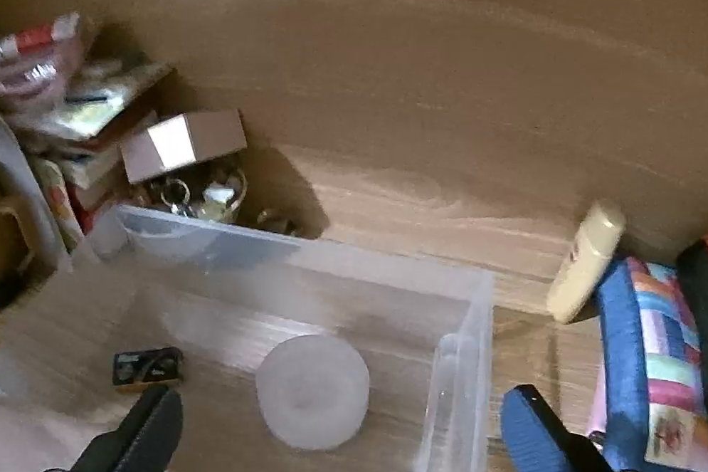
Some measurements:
The z-distance from the camera to the white round jar is 24 centimetres.
The vector from the pink box at (x=187, y=144) to the cream tube at (x=585, y=265) has a length of 29 centimetres.
As for the small black card and the blue patchwork pouch, the farther away is the small black card.
To fit around the white round jar, the fingers should spread 6 centimetres.
